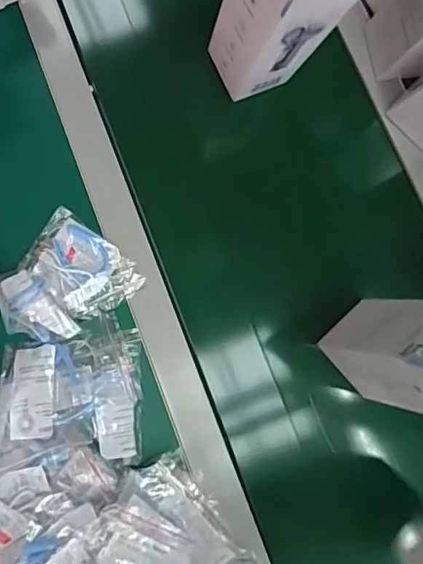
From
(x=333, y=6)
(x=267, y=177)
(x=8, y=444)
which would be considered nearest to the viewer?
(x=333, y=6)

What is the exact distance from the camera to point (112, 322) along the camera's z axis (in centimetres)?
50.9

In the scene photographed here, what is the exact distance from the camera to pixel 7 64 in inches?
19.88

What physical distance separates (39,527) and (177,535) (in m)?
0.12

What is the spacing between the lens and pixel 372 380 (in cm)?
49.1

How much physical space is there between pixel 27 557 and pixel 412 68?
608 mm

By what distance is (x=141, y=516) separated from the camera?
0.46 metres

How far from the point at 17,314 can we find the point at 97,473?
0.16 meters

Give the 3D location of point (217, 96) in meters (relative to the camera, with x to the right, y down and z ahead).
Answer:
(0.008, -0.278, 0.716)

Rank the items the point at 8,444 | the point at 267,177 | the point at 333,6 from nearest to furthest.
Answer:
the point at 333,6 < the point at 8,444 < the point at 267,177

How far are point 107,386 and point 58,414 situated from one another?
0.05m

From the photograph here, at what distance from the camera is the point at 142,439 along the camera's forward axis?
504 millimetres

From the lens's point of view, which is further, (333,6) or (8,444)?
(8,444)

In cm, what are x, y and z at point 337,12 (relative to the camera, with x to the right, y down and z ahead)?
(10.8, -23.3, 41.3)

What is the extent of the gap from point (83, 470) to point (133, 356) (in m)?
0.11

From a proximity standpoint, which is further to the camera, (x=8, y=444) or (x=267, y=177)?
(x=267, y=177)

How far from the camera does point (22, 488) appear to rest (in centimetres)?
45.3

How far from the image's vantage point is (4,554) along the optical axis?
441 millimetres

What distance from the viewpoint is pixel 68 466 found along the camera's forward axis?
46.9 centimetres

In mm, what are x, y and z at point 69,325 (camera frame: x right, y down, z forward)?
(-137, 39, 480)

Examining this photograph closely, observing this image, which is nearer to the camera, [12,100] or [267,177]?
[12,100]

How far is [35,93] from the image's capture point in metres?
0.51

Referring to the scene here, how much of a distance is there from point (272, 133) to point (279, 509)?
481 mm
